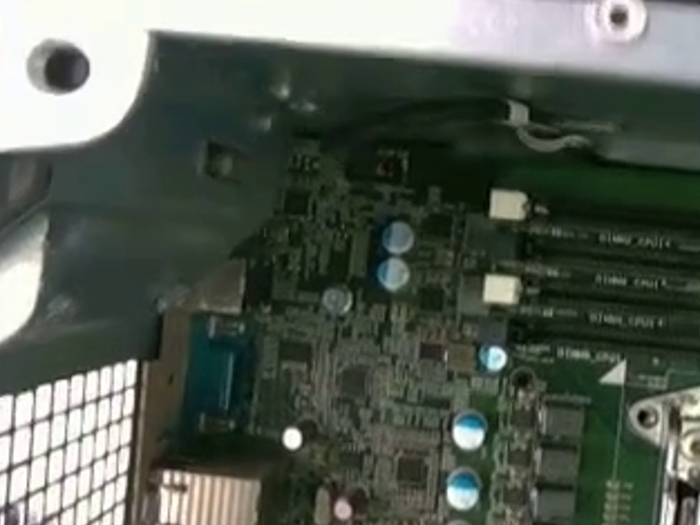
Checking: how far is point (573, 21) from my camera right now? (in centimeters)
It's 8 cm away.
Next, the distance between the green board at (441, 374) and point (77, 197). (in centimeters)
Best guess: 14 cm.
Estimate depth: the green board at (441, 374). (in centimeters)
Depth: 23 cm.
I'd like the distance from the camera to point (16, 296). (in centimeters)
10 cm.
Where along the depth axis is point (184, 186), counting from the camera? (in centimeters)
14 cm from the camera.
